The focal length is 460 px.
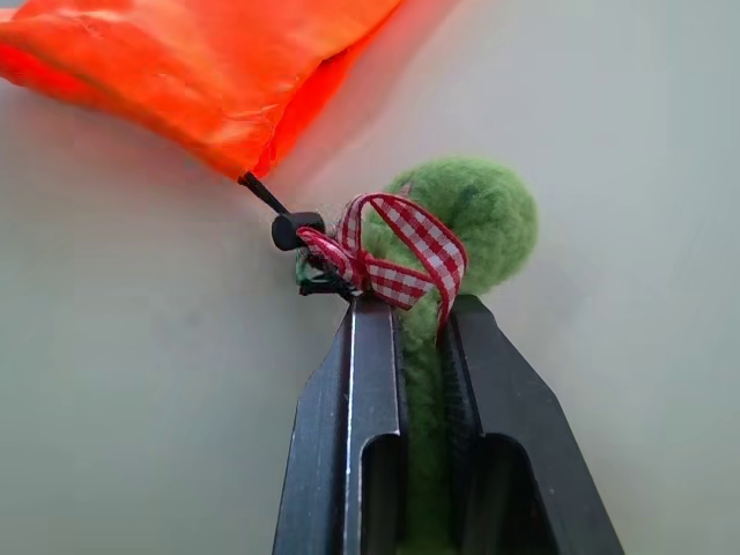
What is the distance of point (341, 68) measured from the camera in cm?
15.3

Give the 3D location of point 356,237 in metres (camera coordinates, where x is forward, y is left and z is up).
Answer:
(0.089, 0.002, 0.008)

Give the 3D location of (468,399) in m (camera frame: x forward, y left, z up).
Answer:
(0.063, -0.014, -0.017)

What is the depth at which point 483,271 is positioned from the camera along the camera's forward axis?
8.7 cm

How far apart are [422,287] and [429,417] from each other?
0.071ft

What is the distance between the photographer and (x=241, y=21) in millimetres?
142

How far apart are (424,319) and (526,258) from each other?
0.093 ft

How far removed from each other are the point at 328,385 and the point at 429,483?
0.070ft

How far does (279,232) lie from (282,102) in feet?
0.157

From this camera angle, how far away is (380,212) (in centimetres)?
8.7

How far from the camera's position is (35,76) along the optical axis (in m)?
0.147

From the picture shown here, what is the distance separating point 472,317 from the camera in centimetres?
7.8

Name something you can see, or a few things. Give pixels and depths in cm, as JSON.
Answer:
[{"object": "green bead", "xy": [473, 209], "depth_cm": 8.8}]

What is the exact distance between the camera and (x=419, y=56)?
160mm

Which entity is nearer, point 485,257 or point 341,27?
point 485,257

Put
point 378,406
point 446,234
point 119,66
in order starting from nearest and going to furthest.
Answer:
point 378,406, point 446,234, point 119,66

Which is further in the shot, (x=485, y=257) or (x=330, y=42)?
(x=330, y=42)

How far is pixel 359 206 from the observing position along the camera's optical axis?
0.091 meters
